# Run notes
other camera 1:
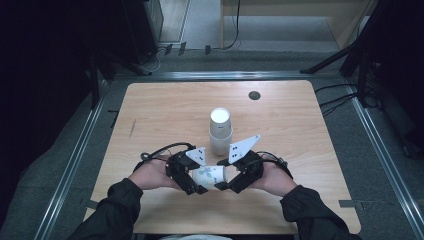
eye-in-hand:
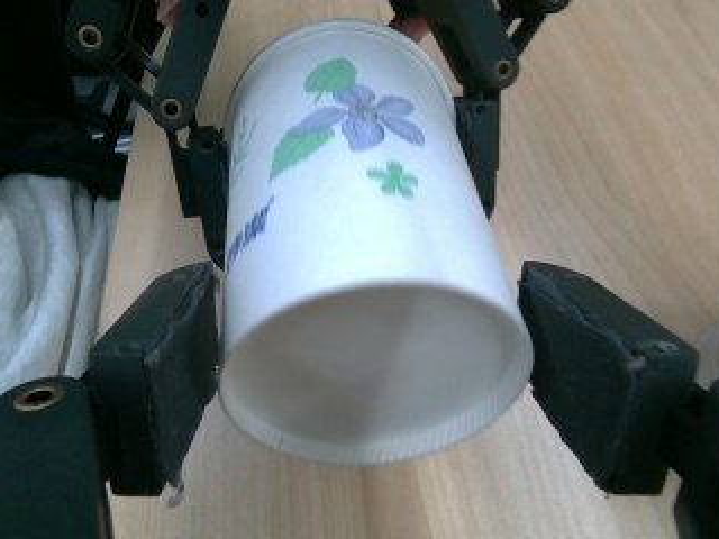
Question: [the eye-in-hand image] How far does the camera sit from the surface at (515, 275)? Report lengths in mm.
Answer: approx. 224 millimetres

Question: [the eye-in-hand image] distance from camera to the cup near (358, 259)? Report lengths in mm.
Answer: approx. 66 millimetres

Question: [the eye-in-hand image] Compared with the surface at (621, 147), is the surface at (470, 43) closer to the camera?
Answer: yes

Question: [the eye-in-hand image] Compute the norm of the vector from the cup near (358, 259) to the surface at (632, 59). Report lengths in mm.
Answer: approx. 301 millimetres

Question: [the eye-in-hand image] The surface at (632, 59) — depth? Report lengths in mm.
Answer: approx. 292 millimetres

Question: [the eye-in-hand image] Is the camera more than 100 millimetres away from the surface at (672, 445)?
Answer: no

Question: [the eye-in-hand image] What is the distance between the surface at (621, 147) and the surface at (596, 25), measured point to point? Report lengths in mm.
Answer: approx. 105 millimetres

